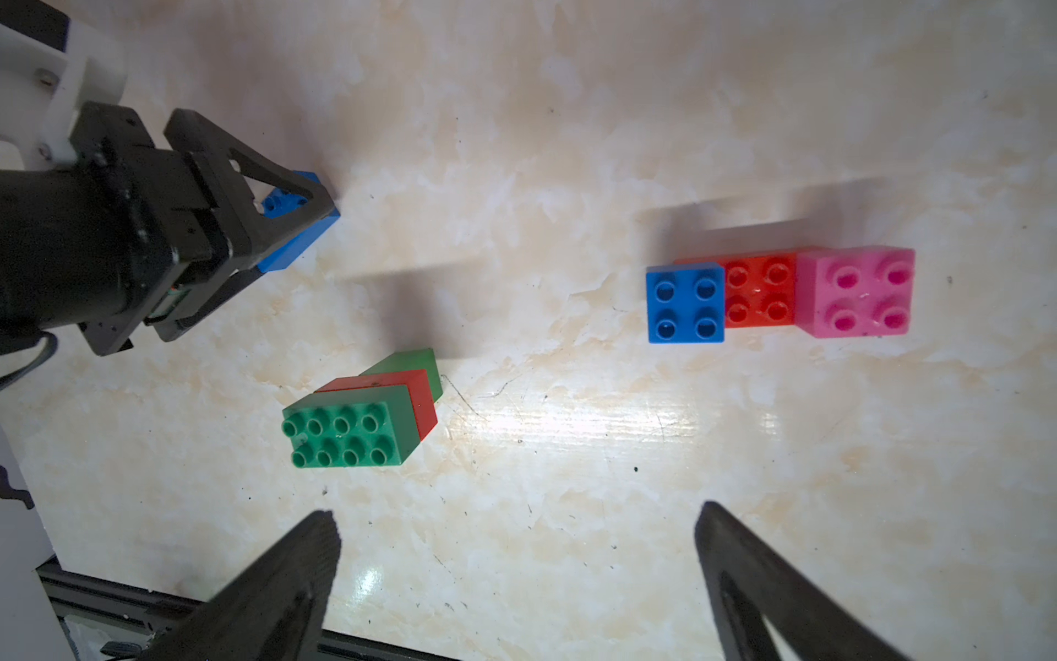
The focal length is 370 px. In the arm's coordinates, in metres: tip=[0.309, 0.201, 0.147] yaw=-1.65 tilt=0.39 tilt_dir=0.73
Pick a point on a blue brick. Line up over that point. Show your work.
Blue brick: at (684, 290)
Where the gripper would land: (584, 363)
Gap right in the picture ≈ 0.047 m
Gap up in the picture ≈ 0.049 m
Picture right, in the arm's axes = (cos(yaw), sin(yaw)) = (cos(-1.65), sin(-1.65)) = (-0.079, -0.997)
Picture up, in the arm's axes = (-sin(yaw), cos(yaw)) = (0.997, -0.079)
Move = gap right · picture right + gap up · picture up = 0.047 · (-0.079, -0.997) + 0.049 · (0.997, -0.079) = (0.045, -0.051) m
Target = tip + move = (0.309, 0.201) + (0.045, -0.051) = (0.354, 0.150) m
Length of the move = √(0.045² + (-0.051)²) = 0.068 m
Lined up before moving (within 0.02 m)? 0.068 ≥ 0.02, so no
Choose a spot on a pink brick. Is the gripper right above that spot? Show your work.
Pink brick: at (853, 283)
Where the gripper would land: (584, 363)
Gap right in the picture ≈ 0.108 m
Gap up in the picture ≈ 0.054 m
Picture right, in the arm's axes = (cos(yaw), sin(yaw)) = (cos(-1.65), sin(-1.65)) = (-0.079, -0.997)
Picture up, in the arm's axes = (-sin(yaw), cos(yaw)) = (0.997, -0.079)
Move = gap right · picture right + gap up · picture up = 0.108 · (-0.079, -0.997) + 0.054 · (0.997, -0.079) = (0.045, -0.112) m
Target = tip + move = (0.309, 0.201) + (0.045, -0.112) = (0.354, 0.089) m
Length of the move = √(0.045² + (-0.112)²) = 0.121 m
Lined up (within 0.02 m)? 0.121 ≥ 0.02, so no
